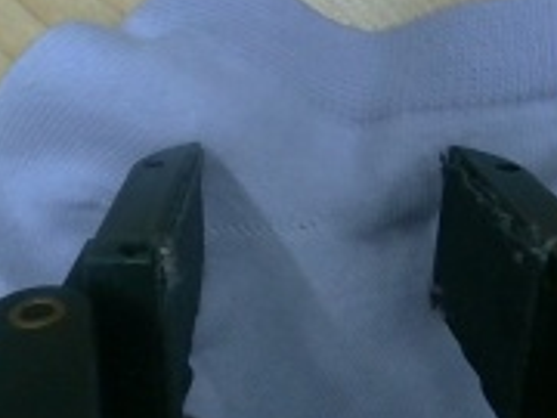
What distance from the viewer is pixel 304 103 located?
0.323 feet

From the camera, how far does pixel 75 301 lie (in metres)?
0.069

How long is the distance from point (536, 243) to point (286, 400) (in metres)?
0.039

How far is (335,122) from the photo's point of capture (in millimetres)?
99

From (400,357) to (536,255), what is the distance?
2.9 centimetres

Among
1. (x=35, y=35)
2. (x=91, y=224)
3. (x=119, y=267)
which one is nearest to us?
(x=119, y=267)

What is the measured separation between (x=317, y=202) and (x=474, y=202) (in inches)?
0.88

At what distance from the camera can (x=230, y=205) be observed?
3.76 inches

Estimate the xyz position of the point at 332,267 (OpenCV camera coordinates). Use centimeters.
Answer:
(0.7, 0.8, 9.6)

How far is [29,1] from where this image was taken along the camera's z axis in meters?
0.116

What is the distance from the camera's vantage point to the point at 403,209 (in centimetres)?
9.8

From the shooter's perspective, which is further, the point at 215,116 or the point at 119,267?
the point at 215,116

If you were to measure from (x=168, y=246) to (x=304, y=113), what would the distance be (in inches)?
1.37

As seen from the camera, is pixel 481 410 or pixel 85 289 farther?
pixel 481 410

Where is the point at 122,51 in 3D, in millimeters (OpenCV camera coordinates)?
(-22, -23, 94)

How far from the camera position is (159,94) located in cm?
9.5

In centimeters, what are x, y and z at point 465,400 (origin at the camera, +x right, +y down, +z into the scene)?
(2.5, 2.6, 9.4)

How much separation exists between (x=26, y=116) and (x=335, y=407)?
0.058 m

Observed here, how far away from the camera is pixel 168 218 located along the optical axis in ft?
0.252

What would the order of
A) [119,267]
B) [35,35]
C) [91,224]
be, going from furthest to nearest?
1. [35,35]
2. [91,224]
3. [119,267]

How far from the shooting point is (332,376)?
93 mm

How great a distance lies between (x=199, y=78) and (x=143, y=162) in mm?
15

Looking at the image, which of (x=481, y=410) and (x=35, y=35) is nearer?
(x=481, y=410)
